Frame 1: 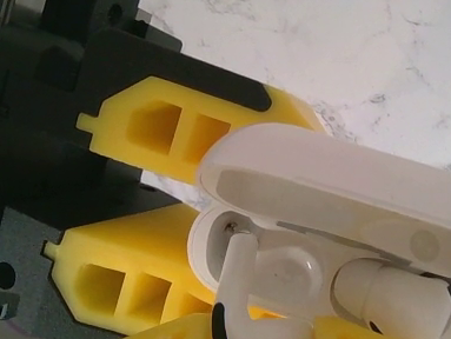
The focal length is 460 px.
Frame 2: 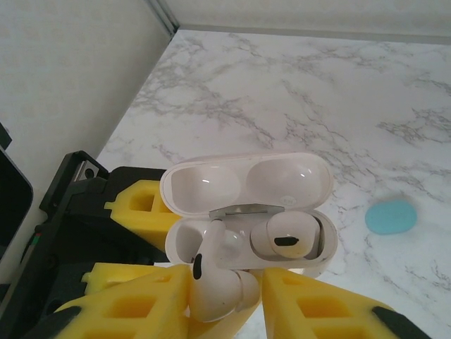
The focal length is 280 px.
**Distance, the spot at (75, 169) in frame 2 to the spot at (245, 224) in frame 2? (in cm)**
9.6

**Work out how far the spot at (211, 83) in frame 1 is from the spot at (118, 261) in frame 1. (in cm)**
4.3

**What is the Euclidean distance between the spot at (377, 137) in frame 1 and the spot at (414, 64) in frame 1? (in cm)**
6.9

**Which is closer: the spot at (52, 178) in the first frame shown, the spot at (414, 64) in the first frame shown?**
spot at (52, 178) in the first frame shown

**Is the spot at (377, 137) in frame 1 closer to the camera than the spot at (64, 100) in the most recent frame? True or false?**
True

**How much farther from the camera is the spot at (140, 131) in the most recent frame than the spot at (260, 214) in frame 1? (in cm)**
55.3

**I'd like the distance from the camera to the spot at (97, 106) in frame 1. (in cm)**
9.6

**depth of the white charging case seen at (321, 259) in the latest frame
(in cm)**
8.6

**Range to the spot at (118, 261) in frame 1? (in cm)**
10.2

